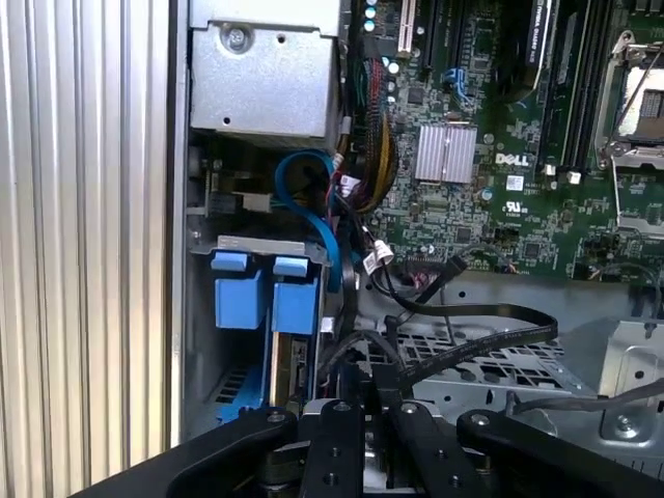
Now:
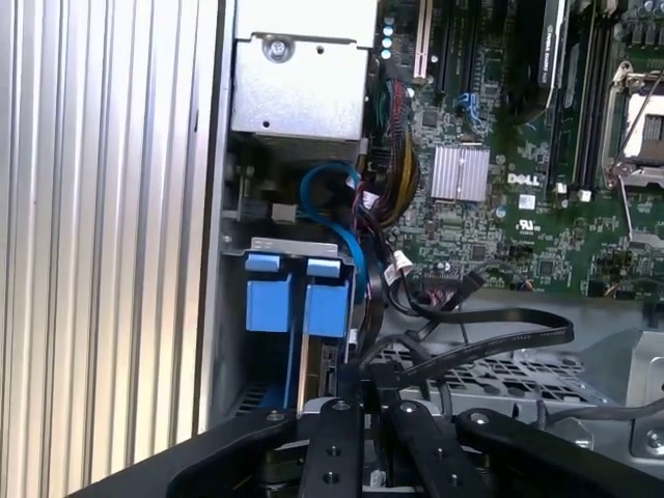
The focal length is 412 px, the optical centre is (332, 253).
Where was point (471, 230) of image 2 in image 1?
[456, 212]
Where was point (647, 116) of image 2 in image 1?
[646, 92]
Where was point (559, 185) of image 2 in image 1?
[548, 166]
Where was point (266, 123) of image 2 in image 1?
[226, 120]
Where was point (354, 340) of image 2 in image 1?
[330, 329]
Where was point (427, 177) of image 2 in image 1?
[412, 158]
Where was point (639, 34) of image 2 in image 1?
[644, 1]
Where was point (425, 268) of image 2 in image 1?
[409, 250]
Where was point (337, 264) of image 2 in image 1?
[305, 262]
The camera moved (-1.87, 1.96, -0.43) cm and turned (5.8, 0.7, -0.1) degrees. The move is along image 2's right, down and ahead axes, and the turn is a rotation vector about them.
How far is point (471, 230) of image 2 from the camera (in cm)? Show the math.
Same point in image 1: (456, 212)
Lens distortion: small
With the camera's turn undone = (456, 212) rotated by (-5.8, -0.7, 0.1) degrees = (450, 254)
Parallax in y = 254 - 230 = 24 px
Pixels from centre = 254 - 253 = 1 px
Depth = (focal length * move down - pixels from centre * move ahead) / parallax = (412 * 1.96 - 1 * (-0.43)) / 24 = (807.52 - (-0.43)) / 24 = 807.95 / 24 = 33.7 cm
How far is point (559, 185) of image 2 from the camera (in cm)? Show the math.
Same point in image 1: (548, 166)
Lens distortion: small
With the camera's turn undone = (548, 166) rotated by (-5.8, -0.7, 0.1) degrees = (538, 210)
Parallax in y = 210 - 185 = 25 px
Pixels from centre = 210 - 253 = -43 px
Depth = (focal length * move down - pixels from centre * move ahead) / parallax = (412 * 1.96 - (-43) * (-0.43)) / 25 = (807.52 - 18.49) / 25 = 789.03 / 25 = 31.6 cm
